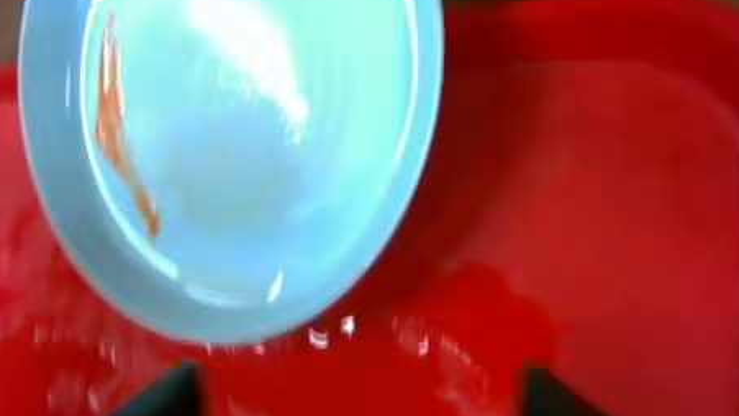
> The spot at pixel column 613, row 58 closer than 300 millimetres to the lens?
yes
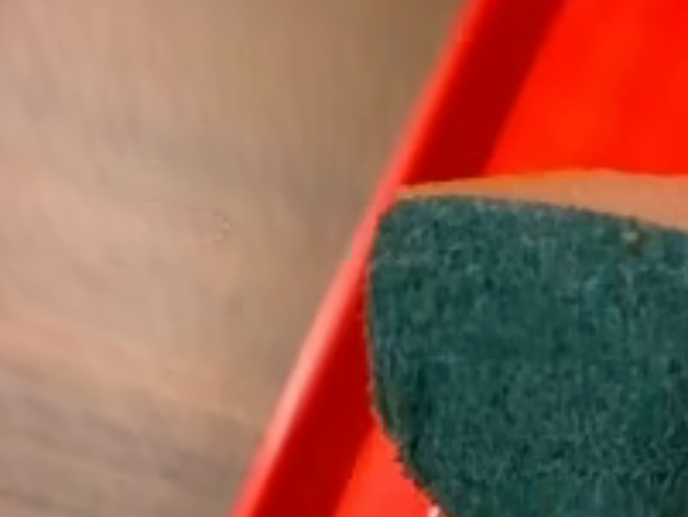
> The spot at pixel column 11, row 200 closer than 200 millimetres to the lens?
no
